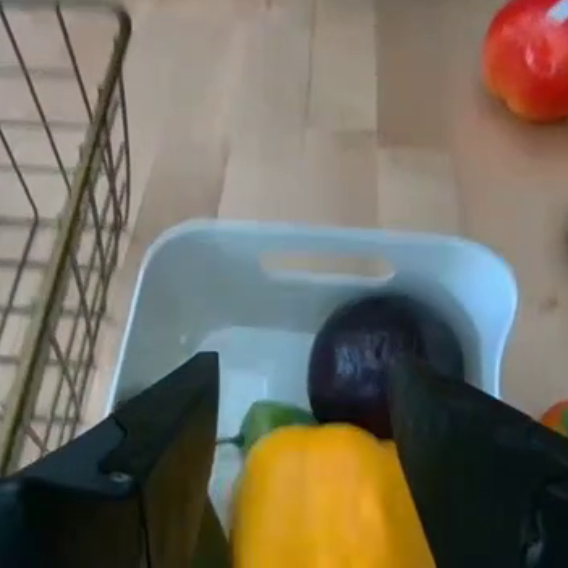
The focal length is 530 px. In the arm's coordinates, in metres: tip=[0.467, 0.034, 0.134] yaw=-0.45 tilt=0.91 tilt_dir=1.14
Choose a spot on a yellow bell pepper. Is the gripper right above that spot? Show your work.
Yellow bell pepper: pixel (330, 495)
Going straight down, the gripper lands at: (300, 459)
Gap right in the picture ~ 0.009 m
Gap up in the picture ~ -0.012 m
Picture right, in the arm's axes = (cos(yaw), sin(yaw)) = (cos(-0.45), sin(-0.45)) = (0.900, -0.435)
Picture up, in the arm's axes = (-sin(yaw), cos(yaw)) = (0.435, 0.900)
Move = gap right * picture right + gap up * picture up = 0.009 * (0.900, -0.435) + (-0.012) * (0.435, 0.900) = (0.003, -0.015) m
Target = tip + move = (0.467, 0.034) + (0.003, -0.015) = (0.470, 0.019) m
Distance to move = sqrt(0.003**2 + (-0.015)**2) = 0.015 m
Lined up (within 0.02 m)? 0.015 < 0.02, so yes
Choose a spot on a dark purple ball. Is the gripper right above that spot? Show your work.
Dark purple ball: pixel (377, 358)
Going straight down, the gripper lands at: (300, 459)
Gap right in the picture ~ 0.030 m
Gap up in the picture ~ 0.038 m
Picture right, in the arm's axes = (cos(yaw), sin(yaw)) = (cos(-0.45), sin(-0.45)) = (0.900, -0.435)
Picture up, in the arm's axes = (-sin(yaw), cos(yaw)) = (0.435, 0.900)
Move = gap right * picture right + gap up * picture up = 0.030 * (0.900, -0.435) + 0.038 * (0.435, 0.900) = (0.044, 0.021) m
Target = tip + move = (0.467, 0.034) + (0.044, 0.021) = (0.511, 0.055) m
Distance to move = sqrt(0.044**2 + 0.021**2) = 0.049 m
Lined up (within 0.02 m)? 0.049 >= 0.02, so no
